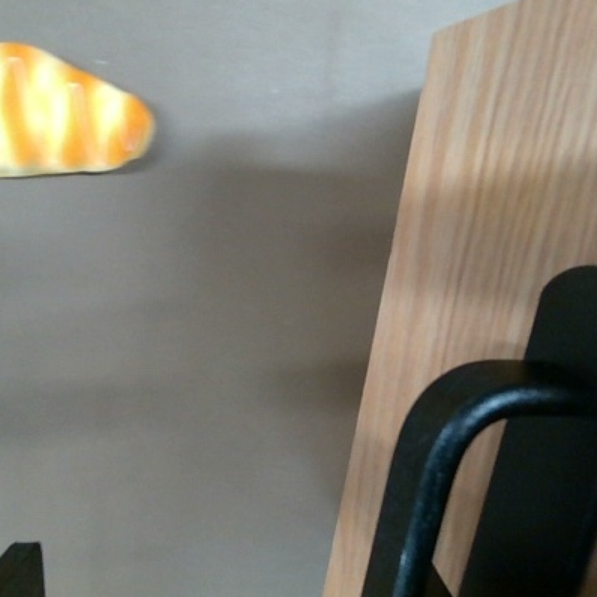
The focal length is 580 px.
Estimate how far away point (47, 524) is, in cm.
38.8
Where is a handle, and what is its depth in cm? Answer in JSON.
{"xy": [425, 462], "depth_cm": 11.8}
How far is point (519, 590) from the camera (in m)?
0.135
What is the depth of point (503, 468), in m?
0.143
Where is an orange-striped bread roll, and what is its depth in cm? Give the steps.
Pixel: (8, 110)
Endpoints: (7, 42), (7, 176)
Size in pixels = 176 - 42 = 134 px
True size ~ 6.3 cm
Depth = focal length * true size / size in pixels = 580 * 6.3 / 134 = 27.3 cm
